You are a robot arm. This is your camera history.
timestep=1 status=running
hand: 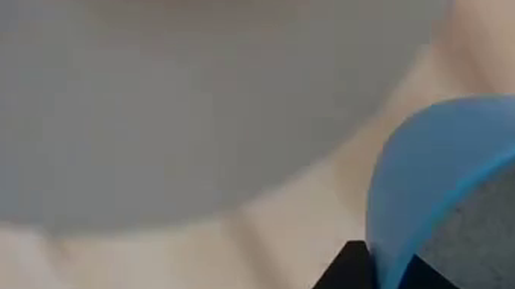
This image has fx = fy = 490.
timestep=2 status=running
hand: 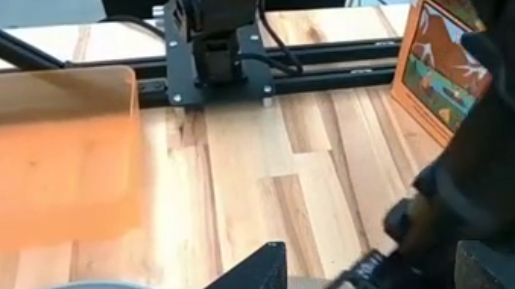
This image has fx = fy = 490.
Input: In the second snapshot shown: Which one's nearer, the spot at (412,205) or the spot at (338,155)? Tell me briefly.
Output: The spot at (412,205) sits closer.
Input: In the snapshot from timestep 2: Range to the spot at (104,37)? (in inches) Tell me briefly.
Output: It's roughly 28.4 inches from the lens.
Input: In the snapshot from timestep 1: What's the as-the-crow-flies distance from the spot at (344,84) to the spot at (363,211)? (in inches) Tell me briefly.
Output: It comes to 2.5 inches.
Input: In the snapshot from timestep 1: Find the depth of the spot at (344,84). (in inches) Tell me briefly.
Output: Somewhere near 9.2 inches.
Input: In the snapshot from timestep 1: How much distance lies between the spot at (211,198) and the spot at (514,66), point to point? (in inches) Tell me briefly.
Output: roughly 6.3 inches
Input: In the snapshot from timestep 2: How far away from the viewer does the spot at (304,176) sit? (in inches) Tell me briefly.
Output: Somewhere near 21.7 inches.
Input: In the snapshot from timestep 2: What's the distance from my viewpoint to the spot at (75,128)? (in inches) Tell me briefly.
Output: 23.6 inches.
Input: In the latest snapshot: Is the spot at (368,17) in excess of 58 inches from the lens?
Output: no
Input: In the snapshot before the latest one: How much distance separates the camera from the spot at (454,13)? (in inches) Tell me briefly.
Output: Roughly 9.0 inches.
